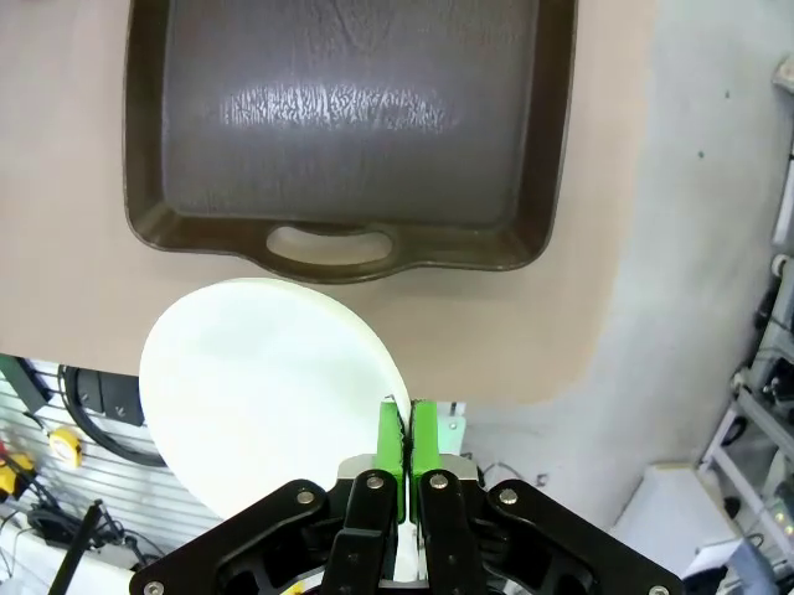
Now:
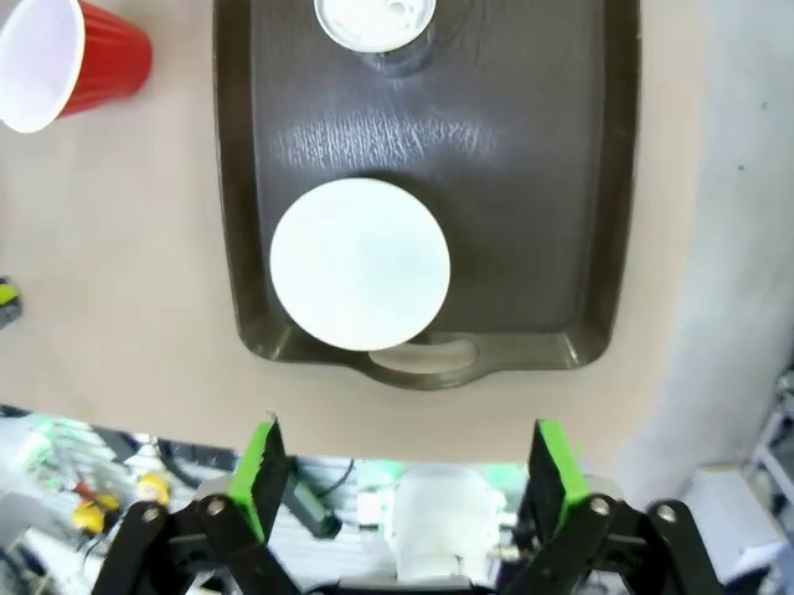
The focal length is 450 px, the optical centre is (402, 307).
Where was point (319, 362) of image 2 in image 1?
[208, 251]
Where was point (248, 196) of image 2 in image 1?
[155, 65]
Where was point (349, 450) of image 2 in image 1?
hidden
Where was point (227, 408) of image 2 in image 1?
[118, 321]
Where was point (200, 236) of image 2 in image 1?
[104, 115]
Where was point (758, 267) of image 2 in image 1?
[714, 258]
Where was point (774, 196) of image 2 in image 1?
[733, 188]
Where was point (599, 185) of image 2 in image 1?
[536, 63]
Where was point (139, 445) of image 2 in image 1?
[50, 394]
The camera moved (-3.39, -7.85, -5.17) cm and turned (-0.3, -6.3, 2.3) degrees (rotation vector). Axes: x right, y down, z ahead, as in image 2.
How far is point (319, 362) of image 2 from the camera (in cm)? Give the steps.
Match in image 1: (208, 251)
Lens distortion: too large to triangulate
Estimated depth ≈ 34.5 cm
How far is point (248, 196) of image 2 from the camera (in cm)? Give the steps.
Match in image 1: (155, 65)
Lens distortion: too large to triangulate
Estimated depth ≈ 31.0 cm
